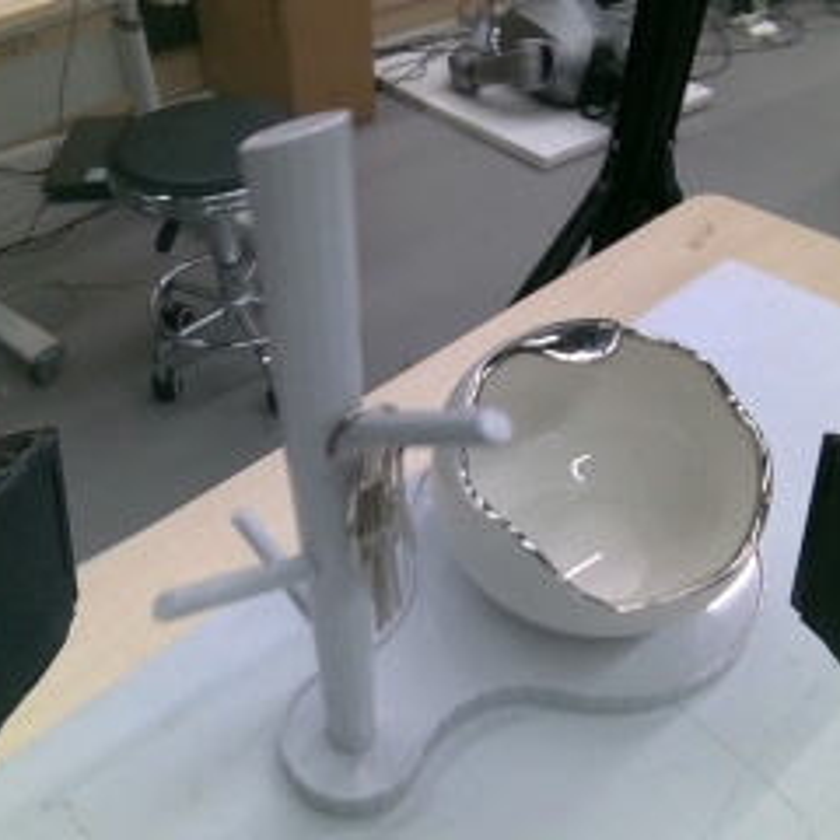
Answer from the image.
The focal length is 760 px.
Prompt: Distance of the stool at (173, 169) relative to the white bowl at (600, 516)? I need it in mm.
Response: It comes to 939 millimetres.

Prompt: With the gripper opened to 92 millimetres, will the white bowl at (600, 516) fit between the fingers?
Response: Nope.

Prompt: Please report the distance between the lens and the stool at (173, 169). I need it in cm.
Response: Roughly 111 centimetres.

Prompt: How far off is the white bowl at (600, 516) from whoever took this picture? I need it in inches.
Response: Close to 14 inches.

